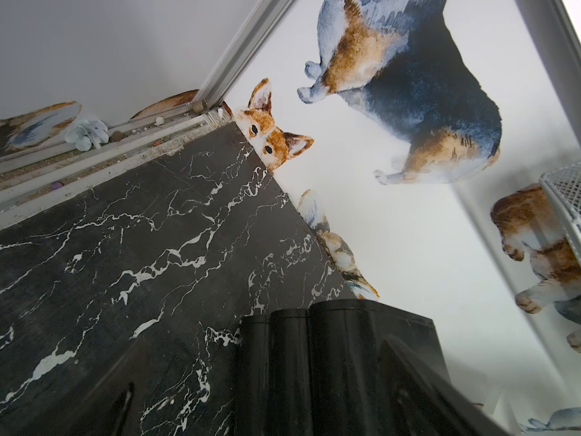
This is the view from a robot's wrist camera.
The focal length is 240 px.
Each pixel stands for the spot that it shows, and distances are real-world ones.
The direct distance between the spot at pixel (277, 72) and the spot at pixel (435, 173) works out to 303 millimeters.
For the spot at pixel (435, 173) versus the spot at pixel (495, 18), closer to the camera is the spot at pixel (495, 18).
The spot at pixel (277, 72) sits 419 millimeters from the camera.
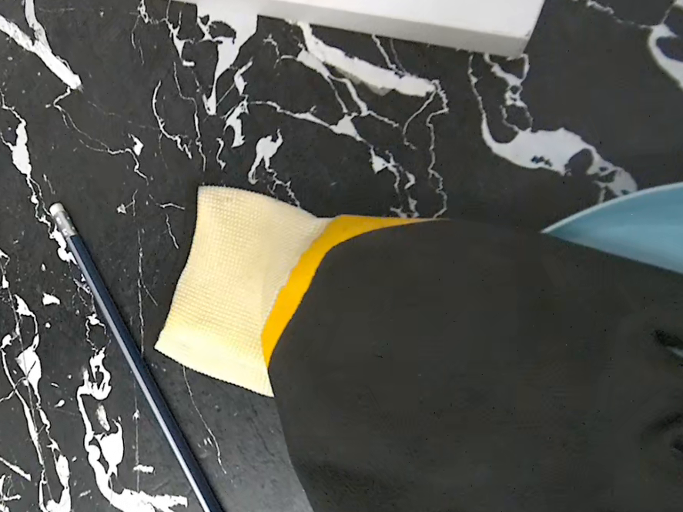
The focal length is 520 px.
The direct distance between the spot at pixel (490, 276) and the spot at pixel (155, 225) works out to 141 millimeters.
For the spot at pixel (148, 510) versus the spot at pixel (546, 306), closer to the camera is the spot at pixel (546, 306).
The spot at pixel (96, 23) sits 249 millimeters from the camera.
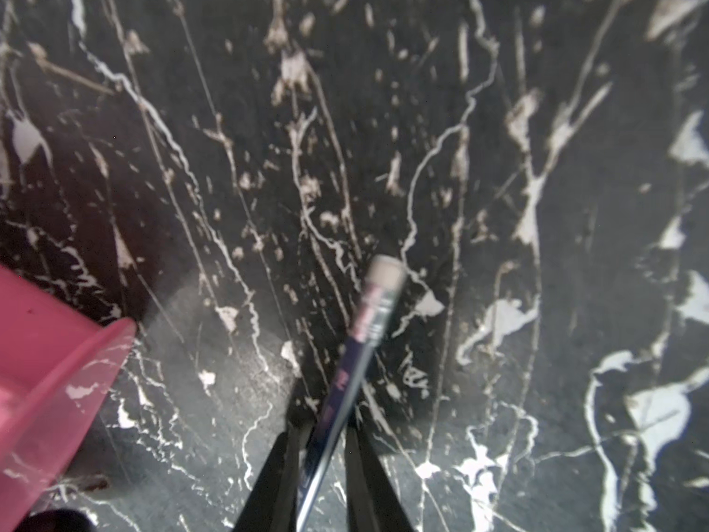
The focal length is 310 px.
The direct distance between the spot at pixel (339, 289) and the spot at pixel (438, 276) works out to 23 millimeters.
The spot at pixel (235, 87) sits 61 millimeters from the camera.
